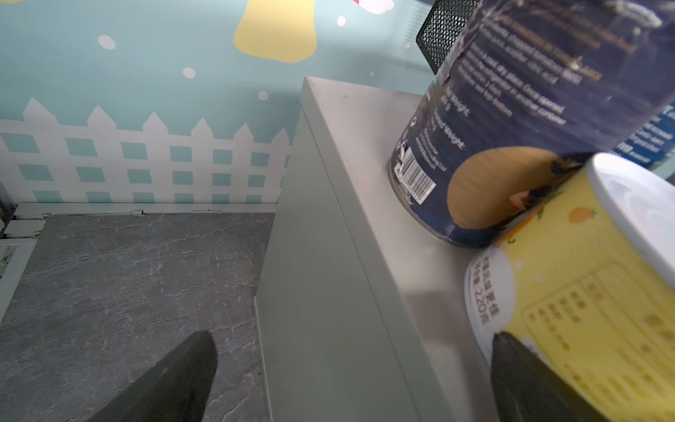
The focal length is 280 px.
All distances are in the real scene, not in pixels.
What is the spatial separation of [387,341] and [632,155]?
0.15 meters

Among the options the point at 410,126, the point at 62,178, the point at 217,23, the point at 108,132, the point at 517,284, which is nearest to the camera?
the point at 517,284

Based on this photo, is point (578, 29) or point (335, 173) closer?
point (578, 29)

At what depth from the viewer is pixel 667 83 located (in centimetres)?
7.7

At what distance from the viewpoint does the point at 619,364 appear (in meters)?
0.07

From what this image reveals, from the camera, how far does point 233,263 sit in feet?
1.54

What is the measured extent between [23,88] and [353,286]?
1.475ft

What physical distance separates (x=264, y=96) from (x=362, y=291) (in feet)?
1.18

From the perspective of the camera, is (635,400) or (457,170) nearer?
(635,400)

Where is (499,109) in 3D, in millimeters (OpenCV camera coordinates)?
(57, -33, 93)

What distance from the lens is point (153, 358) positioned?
36.8 centimetres

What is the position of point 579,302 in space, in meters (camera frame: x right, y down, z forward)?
(0.065, 0.023, 0.073)

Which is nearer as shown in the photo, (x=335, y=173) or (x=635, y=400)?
(x=635, y=400)

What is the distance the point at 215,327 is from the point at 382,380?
1.142 feet

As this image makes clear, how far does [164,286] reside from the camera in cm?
41.8

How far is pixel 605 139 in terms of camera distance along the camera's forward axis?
90 millimetres

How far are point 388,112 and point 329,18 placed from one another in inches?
9.45

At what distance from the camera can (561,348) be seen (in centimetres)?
7.8

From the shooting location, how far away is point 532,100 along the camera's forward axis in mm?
85

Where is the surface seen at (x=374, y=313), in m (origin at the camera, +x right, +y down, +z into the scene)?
(0.017, 0.042, 0.128)

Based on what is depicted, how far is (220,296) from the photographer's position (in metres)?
0.43

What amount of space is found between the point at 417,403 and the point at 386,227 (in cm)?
6.3

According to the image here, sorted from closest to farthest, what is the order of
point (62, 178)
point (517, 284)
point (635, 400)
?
point (635, 400) < point (517, 284) < point (62, 178)
